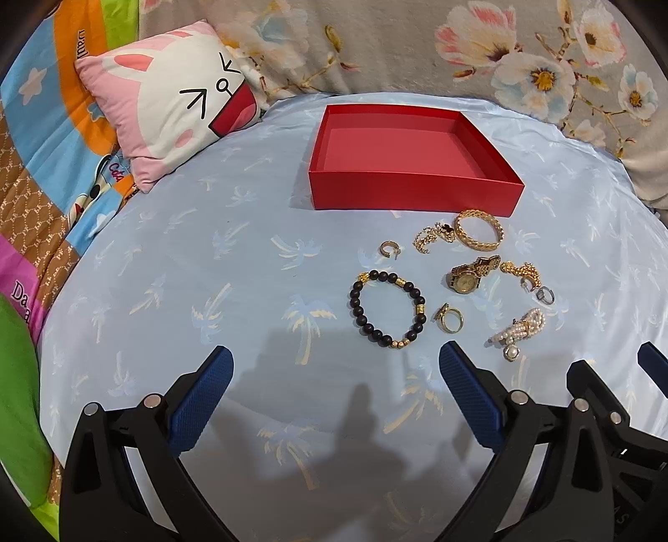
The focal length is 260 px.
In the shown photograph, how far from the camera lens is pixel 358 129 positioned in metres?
0.404

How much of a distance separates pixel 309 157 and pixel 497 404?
0.370m

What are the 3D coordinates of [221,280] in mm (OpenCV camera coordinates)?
(-105, 9, 225)

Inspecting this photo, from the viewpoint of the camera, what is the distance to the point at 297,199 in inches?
11.44

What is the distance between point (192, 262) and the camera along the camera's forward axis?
241mm

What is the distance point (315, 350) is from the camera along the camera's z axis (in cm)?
18.1

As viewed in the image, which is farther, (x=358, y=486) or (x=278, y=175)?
(x=278, y=175)

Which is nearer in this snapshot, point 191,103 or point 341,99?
point 191,103

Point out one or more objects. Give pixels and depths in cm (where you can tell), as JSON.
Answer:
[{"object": "floral grey blanket", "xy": [418, 42]}, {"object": "gold bangle", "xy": [478, 229]}, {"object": "pearl bracelet", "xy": [522, 329]}, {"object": "silver ring", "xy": [546, 295]}, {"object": "empty red box", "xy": [413, 190], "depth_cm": 24.5}, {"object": "black bead bracelet", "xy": [390, 309]}]

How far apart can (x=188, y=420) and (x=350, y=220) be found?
23.2cm

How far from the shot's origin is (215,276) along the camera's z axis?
0.228m

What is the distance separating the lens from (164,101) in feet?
1.006

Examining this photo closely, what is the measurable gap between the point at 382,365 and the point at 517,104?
2.104 ft

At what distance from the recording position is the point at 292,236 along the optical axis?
0.829 feet

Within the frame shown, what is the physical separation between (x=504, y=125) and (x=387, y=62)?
0.282 m

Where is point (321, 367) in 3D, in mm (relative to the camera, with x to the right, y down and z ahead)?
(-9, 69, 173)

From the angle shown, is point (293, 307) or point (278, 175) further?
point (278, 175)

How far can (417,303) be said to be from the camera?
19.5 centimetres
